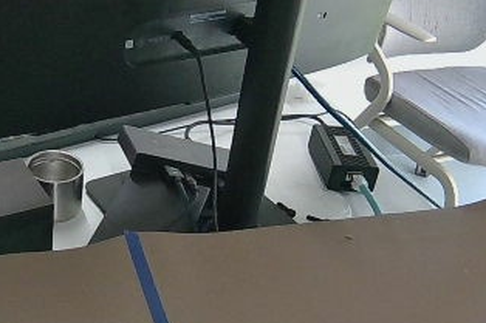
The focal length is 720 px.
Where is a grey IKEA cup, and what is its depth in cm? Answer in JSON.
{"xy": [53, 167], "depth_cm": 72.1}
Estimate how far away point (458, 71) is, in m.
1.914
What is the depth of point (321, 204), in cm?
79.1
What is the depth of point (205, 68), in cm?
65.7
